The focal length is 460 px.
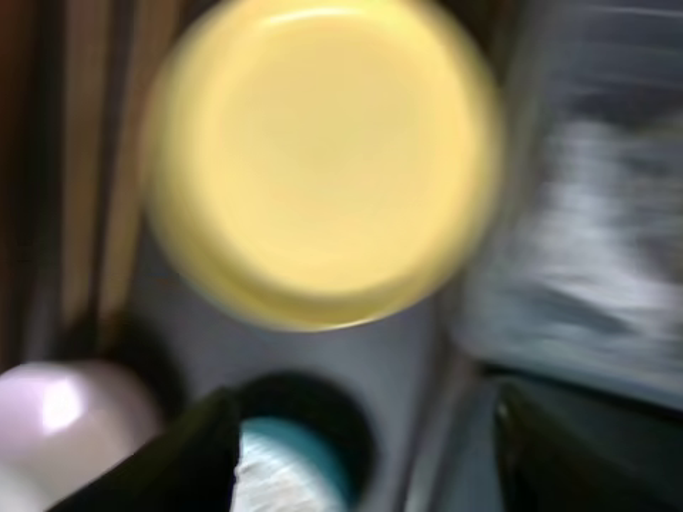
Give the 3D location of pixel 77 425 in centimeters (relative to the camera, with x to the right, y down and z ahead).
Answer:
(-16.7, 10.8, 29.6)

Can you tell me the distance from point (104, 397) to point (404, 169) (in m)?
0.223

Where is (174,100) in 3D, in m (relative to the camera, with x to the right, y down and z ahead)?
(-0.094, -0.088, 0.263)

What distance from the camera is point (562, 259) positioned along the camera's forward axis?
0.228 meters

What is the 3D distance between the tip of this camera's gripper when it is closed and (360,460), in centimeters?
19.8

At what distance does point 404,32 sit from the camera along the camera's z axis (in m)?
0.231

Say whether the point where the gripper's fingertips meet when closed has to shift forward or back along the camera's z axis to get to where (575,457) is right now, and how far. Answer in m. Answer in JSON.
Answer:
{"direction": "back", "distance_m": 0.032}

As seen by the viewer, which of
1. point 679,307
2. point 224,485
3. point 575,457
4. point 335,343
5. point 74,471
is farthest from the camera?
point 74,471

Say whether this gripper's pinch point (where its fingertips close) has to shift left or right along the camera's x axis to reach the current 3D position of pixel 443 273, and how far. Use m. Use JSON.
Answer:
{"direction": "right", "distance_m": 0.051}

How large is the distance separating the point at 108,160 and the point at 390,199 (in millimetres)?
185

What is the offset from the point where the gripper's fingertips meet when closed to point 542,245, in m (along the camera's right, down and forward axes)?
(0.098, -0.040, 0.134)

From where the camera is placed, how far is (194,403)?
302 millimetres

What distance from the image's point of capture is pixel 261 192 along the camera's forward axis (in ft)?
0.893

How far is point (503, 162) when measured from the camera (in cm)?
23.2

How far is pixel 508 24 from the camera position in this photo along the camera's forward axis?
22.4 cm

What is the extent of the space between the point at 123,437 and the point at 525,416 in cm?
27.1

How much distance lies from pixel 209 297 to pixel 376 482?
0.150m

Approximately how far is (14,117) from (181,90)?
0.470 feet

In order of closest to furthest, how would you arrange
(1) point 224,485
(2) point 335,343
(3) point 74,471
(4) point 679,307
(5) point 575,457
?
1. (5) point 575,457
2. (1) point 224,485
3. (4) point 679,307
4. (2) point 335,343
5. (3) point 74,471

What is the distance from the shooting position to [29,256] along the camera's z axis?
326 mm

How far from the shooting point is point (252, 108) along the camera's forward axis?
0.876 feet

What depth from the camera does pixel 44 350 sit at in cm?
33.0

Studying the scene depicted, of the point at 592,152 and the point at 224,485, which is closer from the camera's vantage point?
the point at 224,485

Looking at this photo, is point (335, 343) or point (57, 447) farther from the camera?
point (57, 447)

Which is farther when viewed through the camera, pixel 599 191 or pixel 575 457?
pixel 599 191

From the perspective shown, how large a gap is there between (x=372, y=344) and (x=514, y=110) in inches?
5.79

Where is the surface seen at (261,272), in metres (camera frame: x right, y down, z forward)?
(-0.047, 0.010, 0.276)
